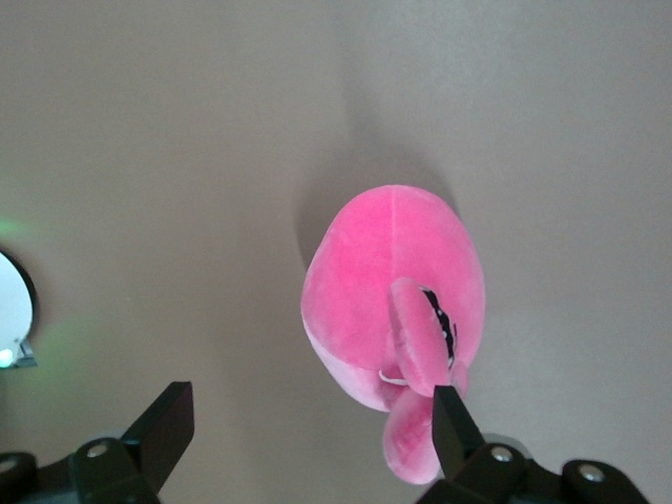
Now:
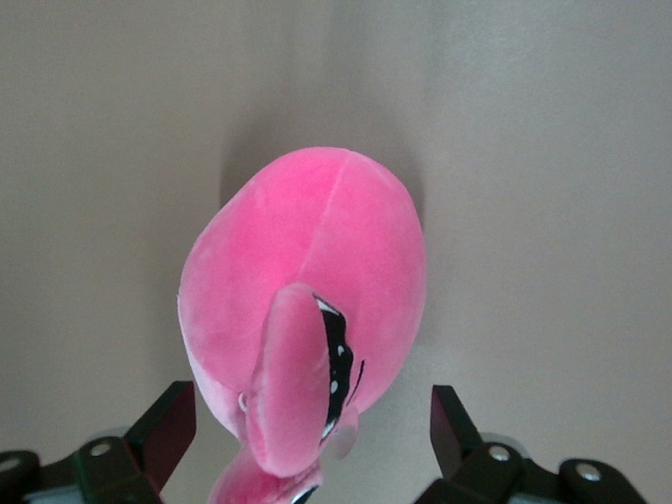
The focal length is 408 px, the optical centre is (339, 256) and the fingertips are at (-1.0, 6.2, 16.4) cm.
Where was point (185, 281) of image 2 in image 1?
[310, 311]
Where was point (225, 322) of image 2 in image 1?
[353, 325]
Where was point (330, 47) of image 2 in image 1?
[350, 118]
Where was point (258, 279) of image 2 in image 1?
[366, 289]
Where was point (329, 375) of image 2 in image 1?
[440, 325]
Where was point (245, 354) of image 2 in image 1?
[374, 341]
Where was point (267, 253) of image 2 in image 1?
[366, 271]
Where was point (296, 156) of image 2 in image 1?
[357, 201]
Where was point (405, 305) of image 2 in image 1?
[470, 277]
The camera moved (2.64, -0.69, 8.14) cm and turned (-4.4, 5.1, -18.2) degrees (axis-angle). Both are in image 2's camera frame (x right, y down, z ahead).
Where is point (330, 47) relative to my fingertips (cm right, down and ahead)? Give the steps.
Same point in image 1: (350, 118)
Lens distortion: small
With the camera's turn undone = (350, 118) rotated by (4.4, -5.1, 18.2) degrees = (363, 88)
Disparity in y = 88 - 47 = 41 px
Pixels from centre = 88 - 256 = -168 px
Depth = (focal length × move down - pixels from centre × move ahead) / disparity = (408 × (-0.69) - (-168) × 8.14) / 41 = (-281.52 - (-1367.52)) / 41 = 1086 / 41 = 26.5 cm
Right of the camera = (x - centre x) × depth / focal length = (330 - 339) × 26.5 / 408 = -0.6 cm
Down from the camera = (y - centre y) × depth / focal length = (47 - 256) × 26.5 / 408 = -13.6 cm
From the fingertips = (right, down, depth) - fingertips = (-0.6, -13.6, 26.5) - (-1.0, 6.2, 16.4) = (0.4, -19.8, 10.1) cm
Between the fingers? no
